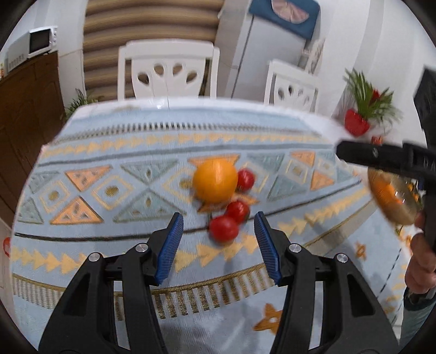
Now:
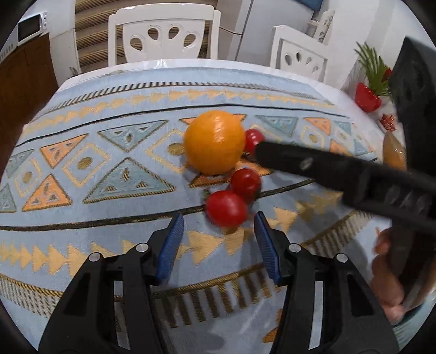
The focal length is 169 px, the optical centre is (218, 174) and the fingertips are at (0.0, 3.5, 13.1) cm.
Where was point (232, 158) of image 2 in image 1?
[228, 191]
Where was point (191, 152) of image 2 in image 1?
[197, 187]
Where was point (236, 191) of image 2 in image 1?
[231, 215]
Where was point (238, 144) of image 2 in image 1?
[232, 182]
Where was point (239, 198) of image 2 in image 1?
[233, 221]
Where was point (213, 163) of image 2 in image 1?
[214, 195]
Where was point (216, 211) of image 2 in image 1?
[216, 230]
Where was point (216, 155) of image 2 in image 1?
[216, 189]
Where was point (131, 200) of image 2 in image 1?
[153, 221]
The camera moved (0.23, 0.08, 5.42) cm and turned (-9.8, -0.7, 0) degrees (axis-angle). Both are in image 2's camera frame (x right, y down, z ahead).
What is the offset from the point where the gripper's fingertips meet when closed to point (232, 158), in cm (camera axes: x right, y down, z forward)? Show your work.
Same point in image 1: (228, 191)
Lens distortion: small
Corrected for the turn = (228, 191) rotated by (9.8, 0.7, 0) degrees = (230, 162)
Shift in y = 162 - 158 = 4 px, too small to triangulate
Depth by eye: about 13.5 cm
Right of the camera = (x - centre x) * depth / focal length = (232 - 218) * 13.5 / 169 = 1.1 cm
Down from the camera = (y - centre y) * depth / focal length = (158 - 174) * 13.5 / 169 = -1.3 cm
Offset = (right, down, depth) - fingertips = (1.1, -1.3, 13.5) - (0.0, 3.5, 13.1) = (1.1, -4.8, 0.4) cm
Between the fingers? no
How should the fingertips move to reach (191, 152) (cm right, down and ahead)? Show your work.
Same point in image 1: (197, 187)
Lens distortion: small
Corrected for the turn = (197, 187) rotated by (9.8, 0.7, 0) degrees = (199, 158)
Shift in x = 199 - 191 = 8 px, too small to triangulate
Depth by eye: about 12.8 cm
Right of the camera = (x - centre x) * depth / focal length = (191 - 218) * 12.8 / 169 = -2.0 cm
Down from the camera = (y - centre y) * depth / focal length = (152 - 174) * 12.8 / 169 = -1.7 cm
Offset = (right, down, depth) - fingertips = (-2.0, -1.7, 12.8) - (0.0, 3.5, 13.1) = (-2.0, -5.2, -0.3) cm
Between the fingers? no
